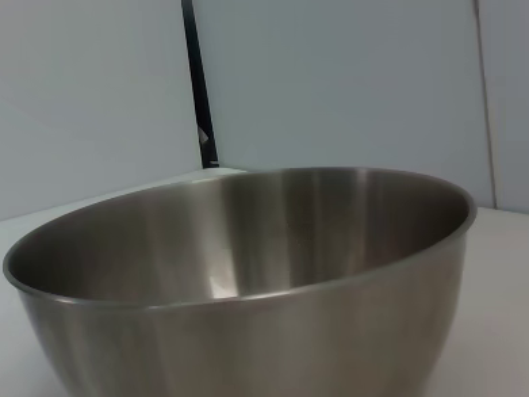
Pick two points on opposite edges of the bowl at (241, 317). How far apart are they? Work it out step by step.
Actual size ≈ 17.1 cm
Edge pixels: (44, 349), (459, 285)
Apparent size = √((459 - 44)² + (349 - 285)²) = 420 px
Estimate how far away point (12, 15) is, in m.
0.880
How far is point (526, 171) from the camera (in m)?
0.630
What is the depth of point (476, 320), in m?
0.463
